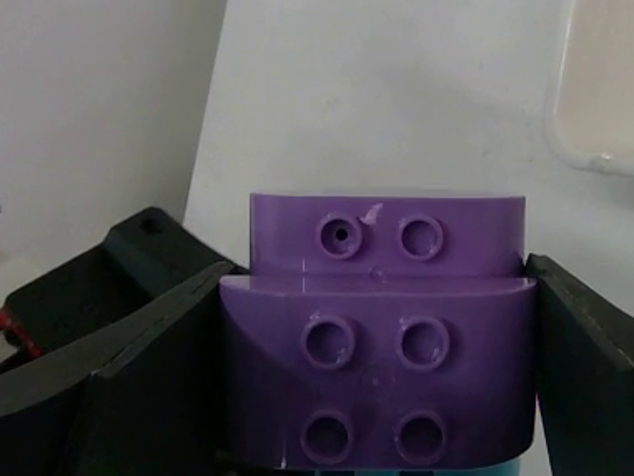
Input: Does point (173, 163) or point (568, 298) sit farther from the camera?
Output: Point (173, 163)
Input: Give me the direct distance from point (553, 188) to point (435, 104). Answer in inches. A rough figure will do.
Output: 4 inches
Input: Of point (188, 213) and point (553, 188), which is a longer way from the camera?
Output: Point (188, 213)
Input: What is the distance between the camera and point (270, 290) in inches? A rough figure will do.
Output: 5 inches
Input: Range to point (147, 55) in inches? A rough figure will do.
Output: 25 inches
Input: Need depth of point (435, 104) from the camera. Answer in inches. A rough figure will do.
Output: 14 inches
